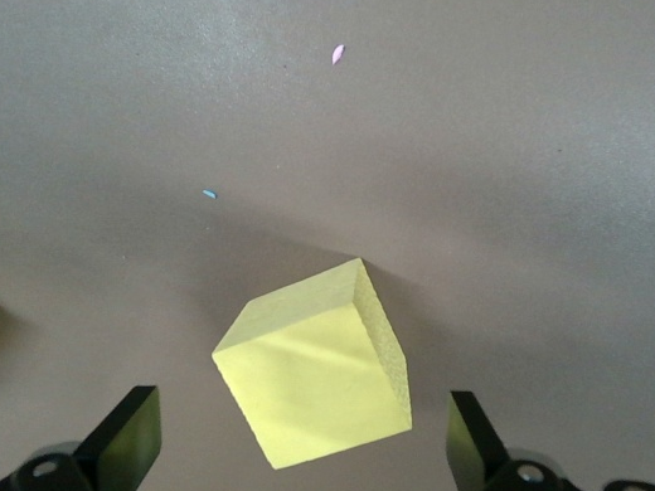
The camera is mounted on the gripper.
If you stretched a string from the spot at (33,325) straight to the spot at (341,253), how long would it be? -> 18.2 centimetres
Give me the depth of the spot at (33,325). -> 27.9 centimetres
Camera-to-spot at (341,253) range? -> 24.5 centimetres
